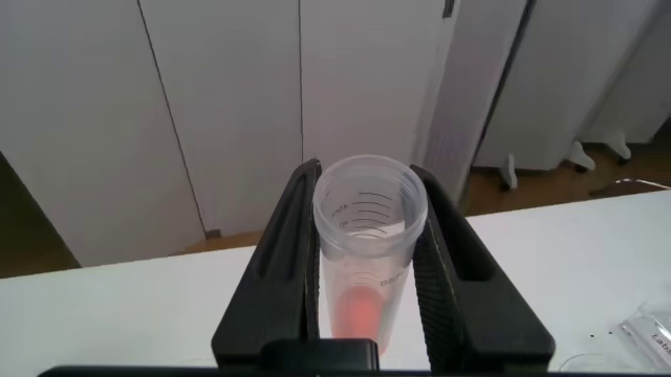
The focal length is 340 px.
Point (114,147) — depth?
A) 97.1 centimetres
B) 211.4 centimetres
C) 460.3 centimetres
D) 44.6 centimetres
A) 97.1 centimetres
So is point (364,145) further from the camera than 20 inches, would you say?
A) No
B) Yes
B) Yes
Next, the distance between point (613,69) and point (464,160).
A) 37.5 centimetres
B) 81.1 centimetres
B) 81.1 centimetres
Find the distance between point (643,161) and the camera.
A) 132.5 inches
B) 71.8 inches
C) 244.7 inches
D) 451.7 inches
B) 71.8 inches
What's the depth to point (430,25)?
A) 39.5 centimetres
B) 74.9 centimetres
B) 74.9 centimetres
